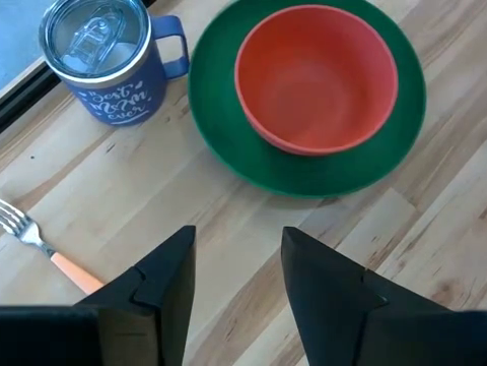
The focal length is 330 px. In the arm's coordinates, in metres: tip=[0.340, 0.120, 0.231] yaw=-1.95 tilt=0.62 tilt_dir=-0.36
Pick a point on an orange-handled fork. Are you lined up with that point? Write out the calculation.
Orange-handled fork: pixel (40, 249)
Going straight down, the gripper lands at: (229, 265)
Error right in the image ≈ -0.206 m
Error up in the image ≈ 0.018 m
Image right, in the arm's axes = (cos(yaw), sin(yaw)) = (cos(-1.95), sin(-1.95)) = (-0.370, -0.929)
Image up, in the arm's axes = (-sin(yaw), cos(yaw)) = (0.929, -0.370)
Move = error right × image right + error up × image up = -0.206 × (-0.370, -0.929) + 0.018 × (0.929, -0.370) = (0.093, 0.185) m
Goal = tip + move = (0.340, 0.120) + (0.093, 0.185) = (0.433, 0.305) m
Distance to move = √(0.093² + 0.185²) = 0.207 m
Lined up (within 0.02 m)? 0.207 ≥ 0.02, so no
